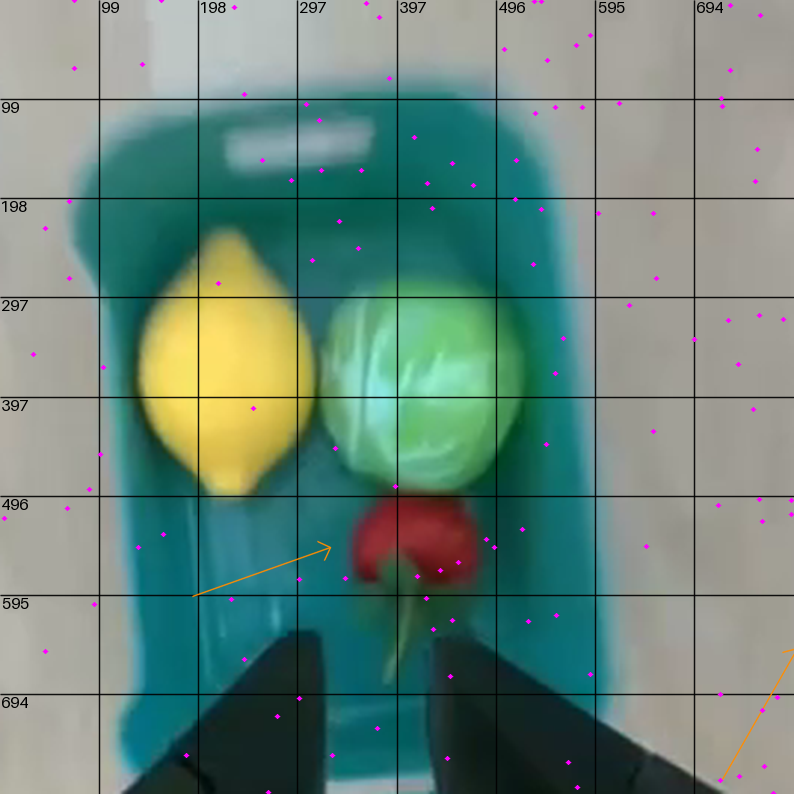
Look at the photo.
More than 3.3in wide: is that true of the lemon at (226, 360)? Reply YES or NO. NO.
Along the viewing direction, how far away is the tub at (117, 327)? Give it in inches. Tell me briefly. I'd say 8.3in.
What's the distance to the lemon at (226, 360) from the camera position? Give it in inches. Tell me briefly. About 7.8in.
